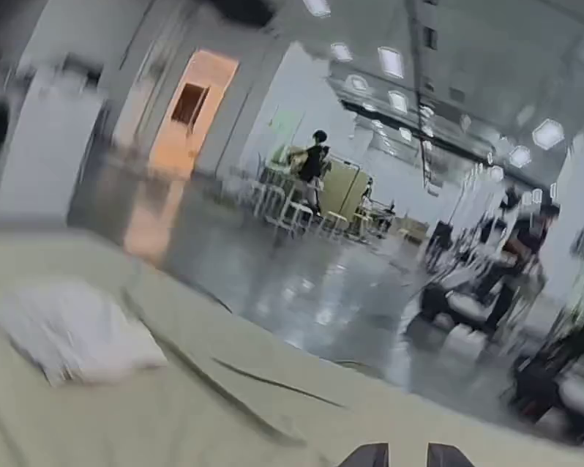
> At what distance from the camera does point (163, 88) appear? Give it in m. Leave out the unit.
6.93
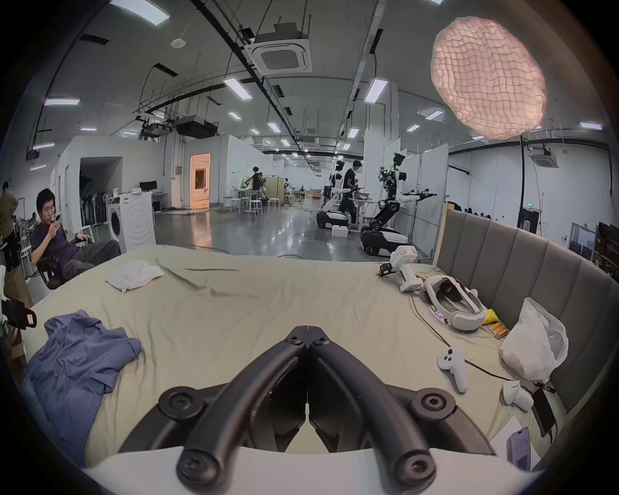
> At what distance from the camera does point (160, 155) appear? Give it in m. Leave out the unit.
4.97
